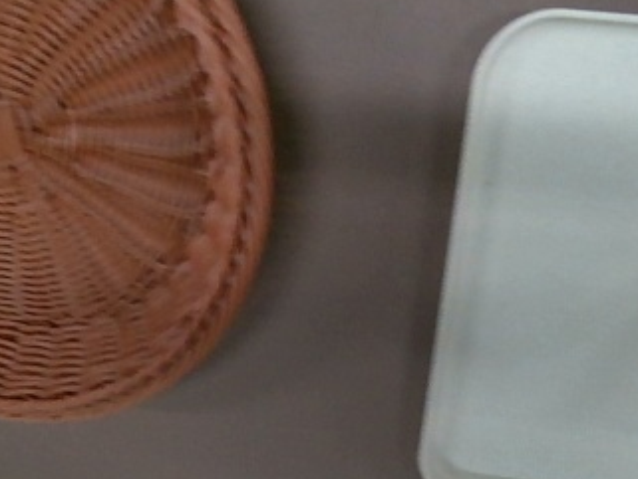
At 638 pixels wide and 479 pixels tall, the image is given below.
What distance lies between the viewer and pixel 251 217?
0.343m

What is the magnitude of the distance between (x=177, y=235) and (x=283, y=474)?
0.526 feet

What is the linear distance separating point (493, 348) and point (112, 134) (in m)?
0.222

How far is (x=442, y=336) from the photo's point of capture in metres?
0.402

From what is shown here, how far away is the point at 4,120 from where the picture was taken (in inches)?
15.46

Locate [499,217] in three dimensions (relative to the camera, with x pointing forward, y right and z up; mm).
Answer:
(380, 88, 10)

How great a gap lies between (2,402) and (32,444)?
0.282ft

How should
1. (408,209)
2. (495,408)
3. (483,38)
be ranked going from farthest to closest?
(495,408)
(408,209)
(483,38)

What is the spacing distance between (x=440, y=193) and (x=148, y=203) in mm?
147

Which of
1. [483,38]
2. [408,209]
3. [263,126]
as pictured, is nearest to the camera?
[263,126]

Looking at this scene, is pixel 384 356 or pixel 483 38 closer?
pixel 483 38

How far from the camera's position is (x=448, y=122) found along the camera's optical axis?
0.371m

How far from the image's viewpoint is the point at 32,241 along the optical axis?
415 mm

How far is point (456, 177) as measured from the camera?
37.9cm

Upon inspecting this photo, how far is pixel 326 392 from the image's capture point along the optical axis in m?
0.429

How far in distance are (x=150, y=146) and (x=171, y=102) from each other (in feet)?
0.082

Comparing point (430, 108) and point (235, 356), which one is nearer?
point (430, 108)

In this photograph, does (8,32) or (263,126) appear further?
(8,32)

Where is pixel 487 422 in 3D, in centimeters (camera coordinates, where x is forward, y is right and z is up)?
(41.7, 9.3, -10.1)

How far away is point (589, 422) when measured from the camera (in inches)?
15.99

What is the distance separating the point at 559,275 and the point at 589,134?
0.070 meters

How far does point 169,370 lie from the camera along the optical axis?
0.379 meters

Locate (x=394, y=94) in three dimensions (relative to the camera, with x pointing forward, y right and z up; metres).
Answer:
(0.371, 0.035, 0.067)
